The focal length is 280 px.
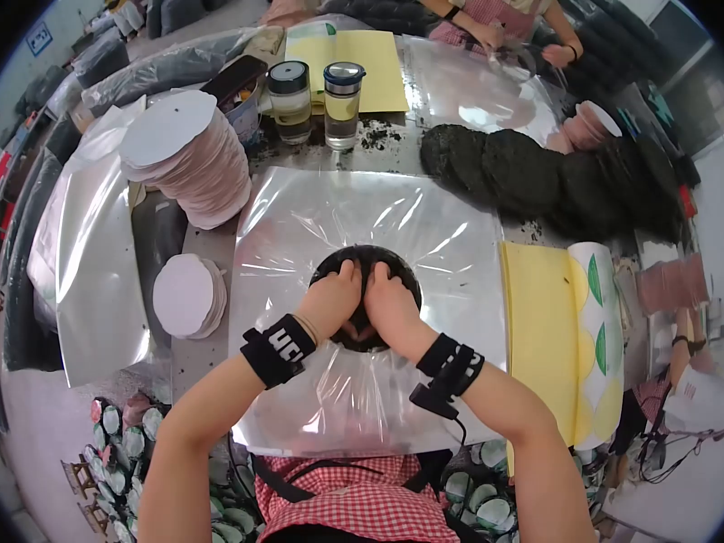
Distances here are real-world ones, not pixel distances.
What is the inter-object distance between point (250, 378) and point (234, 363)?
0.026m

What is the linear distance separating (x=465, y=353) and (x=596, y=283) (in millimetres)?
430

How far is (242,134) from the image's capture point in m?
0.497

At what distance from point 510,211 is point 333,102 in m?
0.418

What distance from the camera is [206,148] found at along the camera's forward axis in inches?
11.70

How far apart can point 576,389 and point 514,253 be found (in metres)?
0.352

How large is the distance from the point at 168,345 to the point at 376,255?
1.402ft

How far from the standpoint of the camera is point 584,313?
468 millimetres

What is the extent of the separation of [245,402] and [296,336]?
0.106 m

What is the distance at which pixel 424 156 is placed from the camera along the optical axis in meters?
0.561

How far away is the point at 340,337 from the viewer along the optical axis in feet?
1.347

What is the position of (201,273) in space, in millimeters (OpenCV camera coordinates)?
(-279, -1, 425)

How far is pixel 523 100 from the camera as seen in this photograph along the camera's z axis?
0.807 metres

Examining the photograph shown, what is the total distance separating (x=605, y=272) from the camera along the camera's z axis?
47.1 centimetres

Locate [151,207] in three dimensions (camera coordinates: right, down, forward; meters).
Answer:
(-0.462, -0.149, 0.468)

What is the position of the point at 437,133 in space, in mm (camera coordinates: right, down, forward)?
(173, -322, 572)

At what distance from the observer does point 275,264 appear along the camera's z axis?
444 millimetres

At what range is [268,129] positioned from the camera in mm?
555
